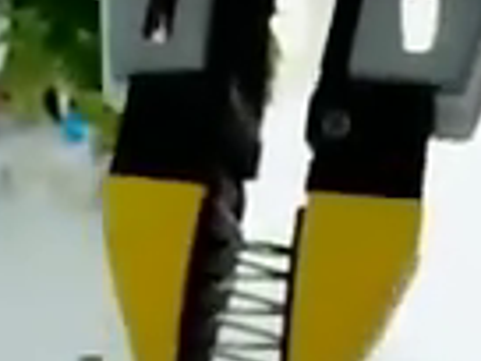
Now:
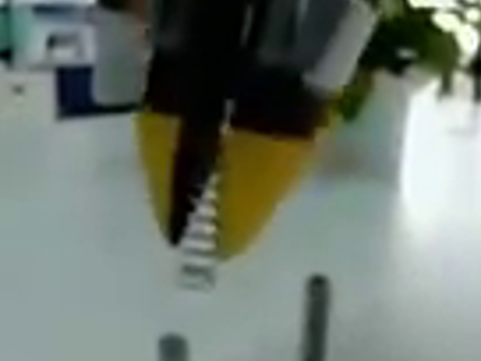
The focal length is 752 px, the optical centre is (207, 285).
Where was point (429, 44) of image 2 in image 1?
hidden
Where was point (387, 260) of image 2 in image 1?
hidden
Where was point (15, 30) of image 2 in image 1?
out of view
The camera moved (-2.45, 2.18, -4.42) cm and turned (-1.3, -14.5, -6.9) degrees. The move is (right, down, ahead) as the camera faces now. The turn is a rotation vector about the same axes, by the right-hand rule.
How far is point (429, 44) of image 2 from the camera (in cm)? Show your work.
Match in image 1: hidden, so can't triangulate
Depth: about 90.3 cm
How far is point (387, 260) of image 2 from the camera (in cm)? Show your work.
Match in image 1: hidden, so can't triangulate
Depth: about 59.3 cm
